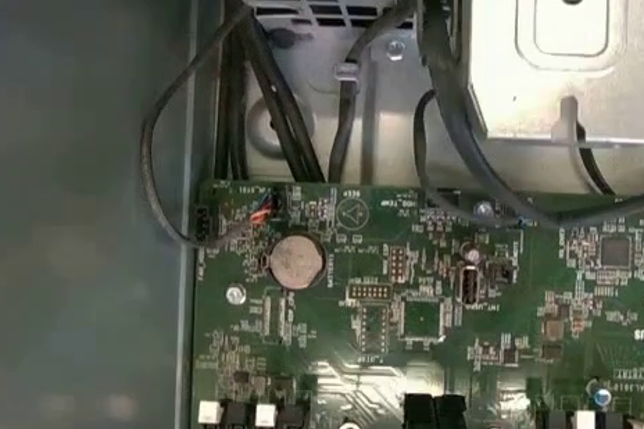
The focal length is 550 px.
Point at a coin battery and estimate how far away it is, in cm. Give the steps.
Pixel: (297, 261)
Edge pixels: (277, 281), (318, 240)
Apparent size = √((318 - 277)² + (281 - 240)²) = 58 px
True size ≈ 2.2 cm
Depth = focal length · true size / apparent size = 550 · 2.2 / 58 = 20.9 cm
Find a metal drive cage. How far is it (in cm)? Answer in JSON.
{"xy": [566, 4], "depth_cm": 13.2}
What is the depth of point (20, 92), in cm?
11.4
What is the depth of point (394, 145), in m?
0.228
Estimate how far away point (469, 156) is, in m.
0.152
